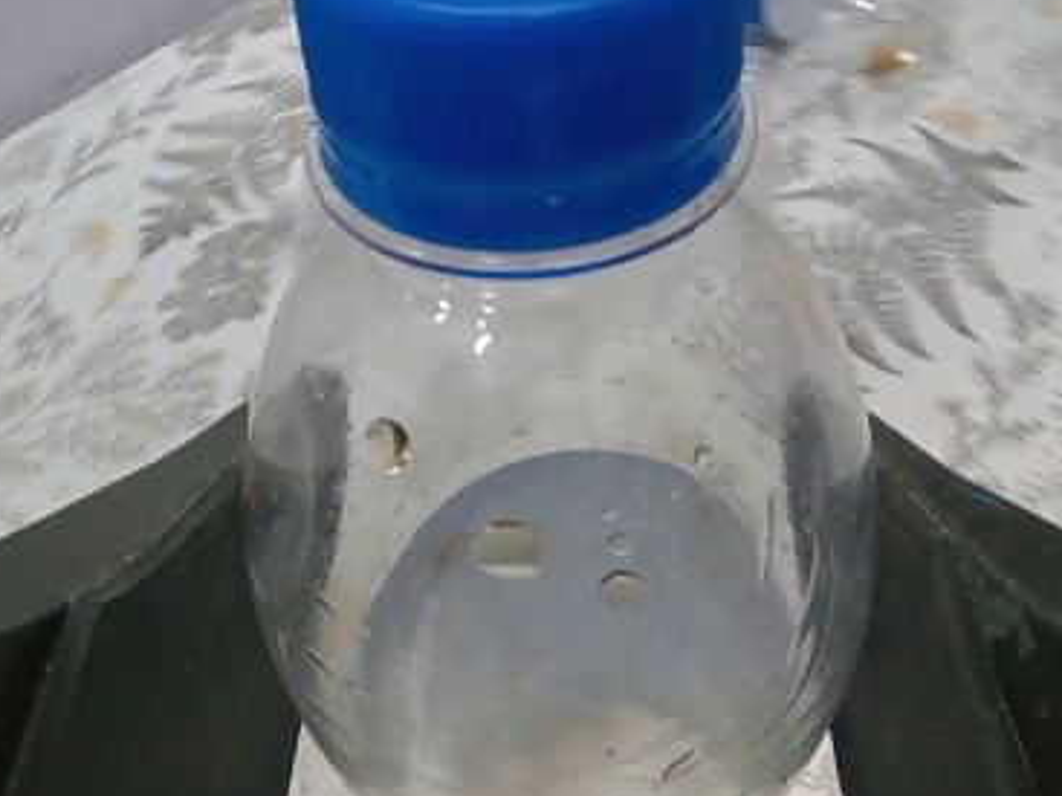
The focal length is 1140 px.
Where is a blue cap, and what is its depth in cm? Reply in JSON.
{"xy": [522, 7], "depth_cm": 6.2}
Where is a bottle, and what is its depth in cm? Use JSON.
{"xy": [559, 493], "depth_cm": 8.2}
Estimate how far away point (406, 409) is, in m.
0.082
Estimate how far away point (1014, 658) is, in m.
0.073
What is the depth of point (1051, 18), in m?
0.496
